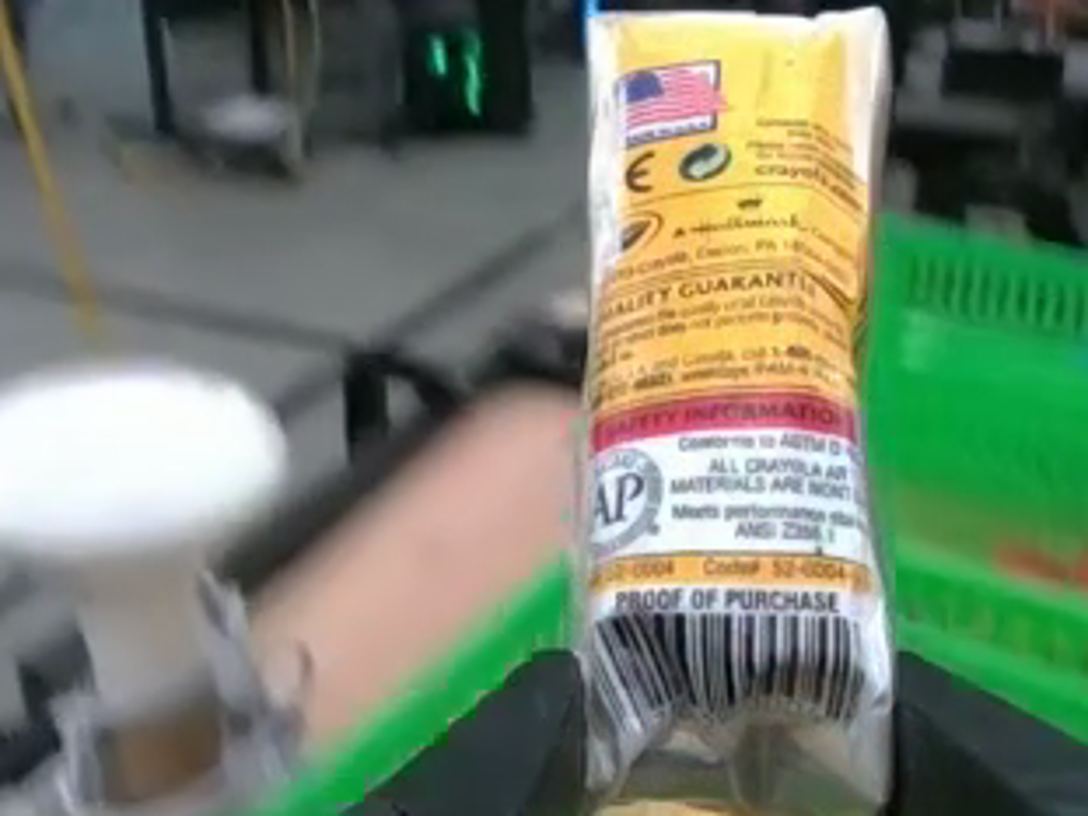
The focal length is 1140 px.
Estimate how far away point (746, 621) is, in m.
0.093
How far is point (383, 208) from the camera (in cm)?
356.2
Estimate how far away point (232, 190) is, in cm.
366.4
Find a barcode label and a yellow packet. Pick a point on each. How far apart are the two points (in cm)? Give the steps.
Barcode label: pixel (704, 667), depth ≈ 9.3 cm
Yellow packet: pixel (736, 604), depth ≈ 9.3 cm
Gap in the image plane ≈ 0.6 cm
Depth gap = 9.3 - 9.3 = 0.0 cm
Straight-line distance = sqrt(gap in the image plane^2 + depth gap^2) = sqrt(0.6^2 + 0.0^2) = 0.6 cm
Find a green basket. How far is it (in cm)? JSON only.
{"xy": [1002, 309], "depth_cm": 47.5}
